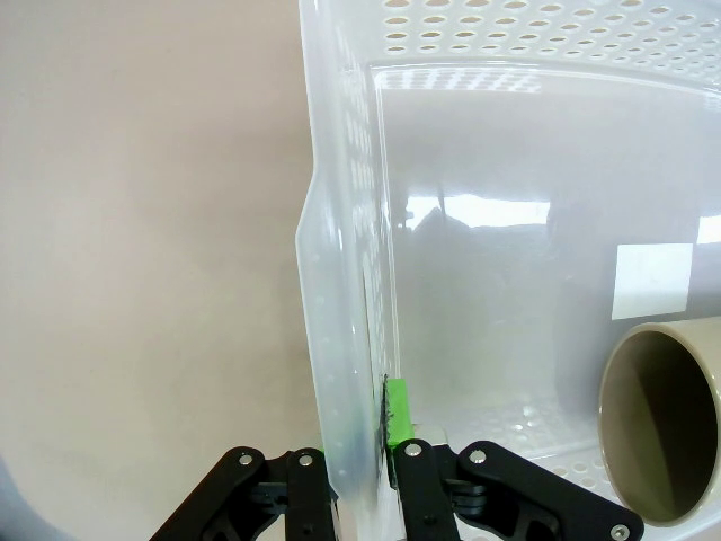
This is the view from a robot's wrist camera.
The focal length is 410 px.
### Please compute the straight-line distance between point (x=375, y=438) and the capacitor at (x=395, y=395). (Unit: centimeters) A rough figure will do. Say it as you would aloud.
Not found

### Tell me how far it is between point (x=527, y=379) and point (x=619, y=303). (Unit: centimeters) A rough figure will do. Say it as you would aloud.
Six centimetres

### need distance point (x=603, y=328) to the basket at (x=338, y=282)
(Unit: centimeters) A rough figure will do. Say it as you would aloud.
Fourteen centimetres

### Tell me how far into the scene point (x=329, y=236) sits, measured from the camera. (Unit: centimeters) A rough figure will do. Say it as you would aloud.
Eight centimetres

